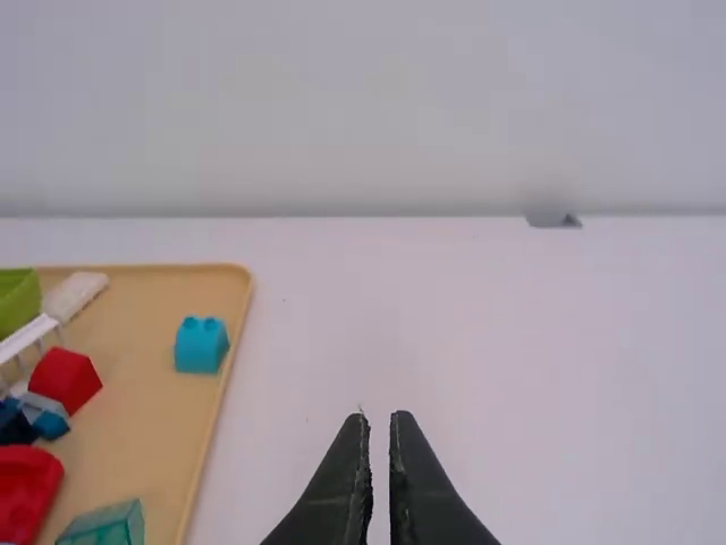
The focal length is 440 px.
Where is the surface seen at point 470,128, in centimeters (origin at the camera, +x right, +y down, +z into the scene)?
(11.7, -17.8, 53.3)

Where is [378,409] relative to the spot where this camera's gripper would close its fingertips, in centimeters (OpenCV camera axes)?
(0.3, 6.1, 22.3)

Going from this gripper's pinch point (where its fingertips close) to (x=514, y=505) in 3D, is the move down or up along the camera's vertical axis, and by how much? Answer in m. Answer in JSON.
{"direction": "down", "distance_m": 0.102}

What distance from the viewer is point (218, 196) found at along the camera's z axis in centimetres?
56.9

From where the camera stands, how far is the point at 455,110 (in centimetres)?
52.0

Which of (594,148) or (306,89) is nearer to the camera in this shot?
(306,89)

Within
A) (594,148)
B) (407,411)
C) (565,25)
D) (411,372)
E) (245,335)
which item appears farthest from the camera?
(594,148)

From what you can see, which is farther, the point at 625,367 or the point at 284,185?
the point at 284,185

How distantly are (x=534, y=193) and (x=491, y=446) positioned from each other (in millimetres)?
388

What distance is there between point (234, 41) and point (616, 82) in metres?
0.434

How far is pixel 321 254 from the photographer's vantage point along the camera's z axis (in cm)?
48.7

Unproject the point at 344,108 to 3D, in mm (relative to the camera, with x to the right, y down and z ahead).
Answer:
(-33, -196, 515)

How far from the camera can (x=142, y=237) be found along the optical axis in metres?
0.512

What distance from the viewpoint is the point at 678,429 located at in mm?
306

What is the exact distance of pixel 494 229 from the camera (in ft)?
1.757

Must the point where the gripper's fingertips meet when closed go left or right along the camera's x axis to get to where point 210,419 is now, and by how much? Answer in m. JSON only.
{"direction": "left", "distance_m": 0.111}

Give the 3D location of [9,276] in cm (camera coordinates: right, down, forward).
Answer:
(-30.5, 0.0, 36.8)

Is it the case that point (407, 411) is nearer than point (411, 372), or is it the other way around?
point (407, 411)

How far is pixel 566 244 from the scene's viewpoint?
0.511 meters

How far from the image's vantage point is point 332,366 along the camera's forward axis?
13.83 inches

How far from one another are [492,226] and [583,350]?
215 millimetres

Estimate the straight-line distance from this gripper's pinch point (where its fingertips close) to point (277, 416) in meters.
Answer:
0.236

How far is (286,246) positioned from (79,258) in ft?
0.723

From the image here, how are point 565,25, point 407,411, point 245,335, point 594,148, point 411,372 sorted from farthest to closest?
point 594,148
point 565,25
point 245,335
point 411,372
point 407,411

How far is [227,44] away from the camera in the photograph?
18.63 inches

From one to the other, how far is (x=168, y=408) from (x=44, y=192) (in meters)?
0.415

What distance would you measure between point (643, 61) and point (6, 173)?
2.525 feet
